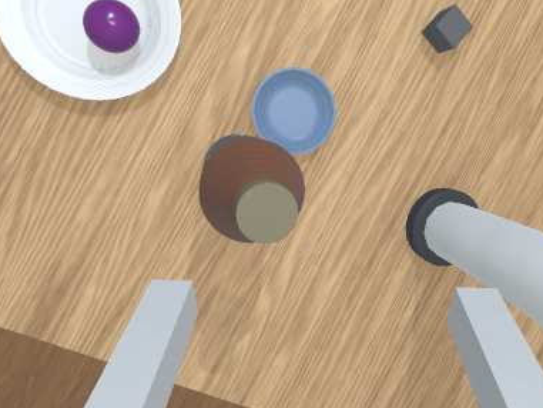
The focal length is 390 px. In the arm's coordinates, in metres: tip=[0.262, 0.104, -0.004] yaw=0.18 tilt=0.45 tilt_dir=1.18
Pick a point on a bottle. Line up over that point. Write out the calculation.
Bottle: pixel (258, 201)
Where the gripper would land: (268, 212)
Gap right in the picture ≈ -0.004 m
Gap up in the picture ≈ 0.005 m
Picture right, in the arm's axes = (cos(yaw), sin(yaw)) = (cos(0.18), sin(0.18)) = (0.984, 0.179)
Picture up, in the arm's axes = (-sin(yaw), cos(yaw)) = (-0.179, 0.984)
Move = gap right × picture right + gap up × picture up = -0.004 × (0.984, 0.179) + 0.005 × (-0.179, 0.984) = (-0.005, 0.004) m
Target = tip + move = (0.262, 0.104) + (-0.005, 0.004) = (0.257, 0.108) m
Distance to move = √((-0.005)² + 0.004²) = 0.006 m
Lined up already (within 0.02 m)? 0.006 < 0.02, so yes
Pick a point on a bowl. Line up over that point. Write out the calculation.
Bowl: pixel (294, 110)
Where the gripper would land: (268, 212)
Gap right in the picture ≈ 0.056 m
Gap up in the picture ≈ 0.059 m
Picture right, in the arm's axes = (cos(yaw), sin(yaw)) = (cos(0.18), sin(0.18)) = (0.984, 0.179)
Picture up, in the arm's axes = (-sin(yaw), cos(yaw)) = (-0.179, 0.984)
Move = gap right × picture right + gap up × picture up = 0.056 × (0.984, 0.179) + 0.059 × (-0.179, 0.984) = (0.045, 0.068) m
Target = tip + move = (0.262, 0.104) + (0.045, 0.068) = (0.307, 0.172) m
Distance to move = √(0.045² + 0.068²) = 0.082 m
Lined up already (within 0.02 m)? 0.082 ≥ 0.02, so no
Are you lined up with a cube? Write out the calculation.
Cube: pixel (446, 29)
Where the gripper would land: (268, 212)
Gap right in the picture ≈ 0.208 m
Gap up in the picture ≈ 0.144 m
Picture right, in the arm's axes = (cos(yaw), sin(yaw)) = (cos(0.18), sin(0.18)) = (0.984, 0.179)
Picture up, in the arm's axes = (-sin(yaw), cos(yaw)) = (-0.179, 0.984)
Move = gap right × picture right + gap up × picture up = 0.208 × (0.984, 0.179) + 0.144 × (-0.179, 0.984) = (0.179, 0.179) m
Target = tip + move = (0.262, 0.104) + (0.179, 0.179) = (0.441, 0.283) m
Distance to move = √(0.179² + 0.179²) = 0.253 m
Lined up (within 0.02 m)? 0.253 ≥ 0.02, so no
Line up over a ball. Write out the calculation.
Ball: pixel (111, 24)
Where the gripper would land: (268, 212)
Gap right in the picture ≈ -0.101 m
Gap up in the picture ≈ 0.118 m
Picture right, in the arm's axes = (cos(yaw), sin(yaw)) = (cos(0.18), sin(0.18)) = (0.984, 0.179)
Picture up, in the arm's axes = (-sin(yaw), cos(yaw)) = (-0.179, 0.984)
Move = gap right × picture right + gap up × picture up = -0.101 × (0.984, 0.179) + 0.118 × (-0.179, 0.984) = (-0.121, 0.098) m
Target = tip + move = (0.262, 0.104) + (-0.121, 0.098) = (0.141, 0.202) m
Distance to move = √((-0.121)² + 0.098²) = 0.156 m
Lined up already (within 0.02 m)? 0.156 ≥ 0.02, so no
